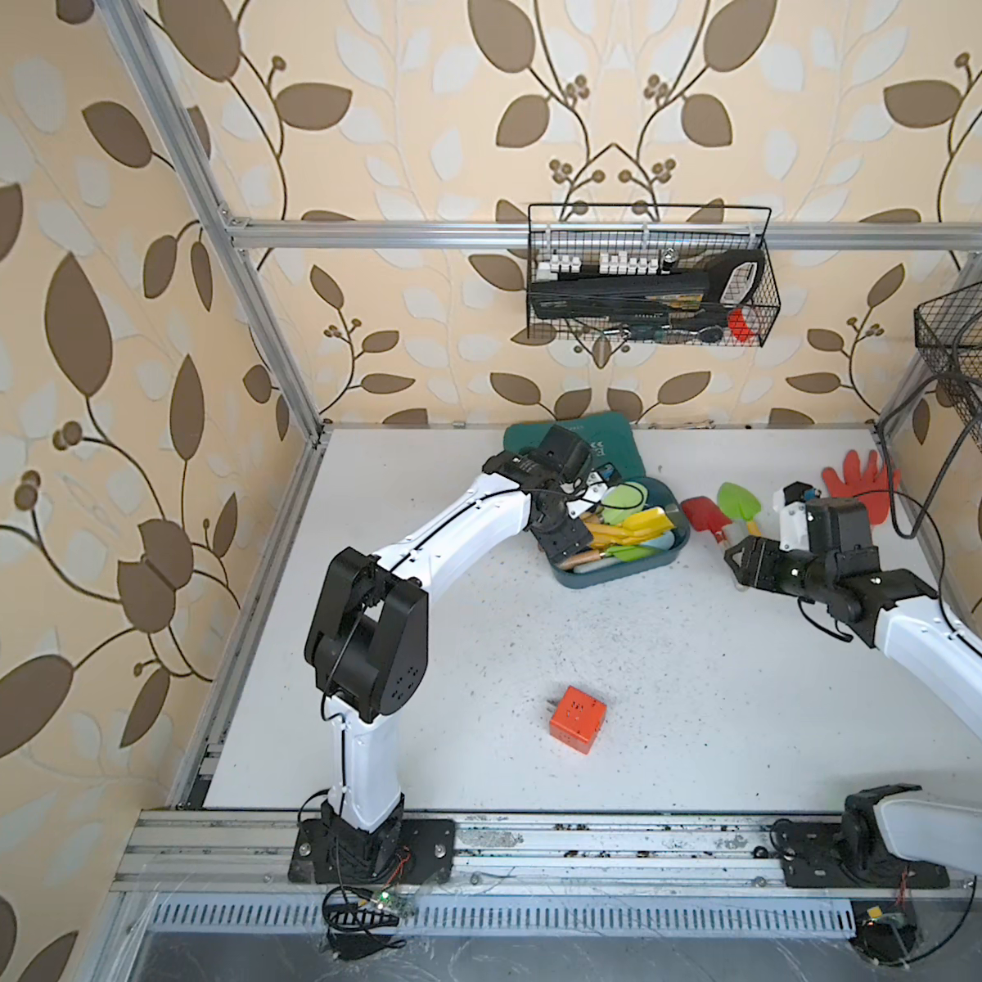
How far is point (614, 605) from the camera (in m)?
0.98
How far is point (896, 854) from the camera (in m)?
0.62
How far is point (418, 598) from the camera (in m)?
0.50
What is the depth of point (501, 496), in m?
0.62
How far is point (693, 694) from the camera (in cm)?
89.1
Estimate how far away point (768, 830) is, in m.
0.78
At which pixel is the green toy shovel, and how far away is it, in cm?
(740, 504), 108.0 cm
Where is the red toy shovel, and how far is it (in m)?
(701, 512), 1.088 m
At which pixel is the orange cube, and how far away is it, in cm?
(578, 718), 80.8 cm
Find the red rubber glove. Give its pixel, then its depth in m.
(856, 482), 1.141 m
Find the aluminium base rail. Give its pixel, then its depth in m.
(575, 848), 0.765 m
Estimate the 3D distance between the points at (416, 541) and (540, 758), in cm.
44.6
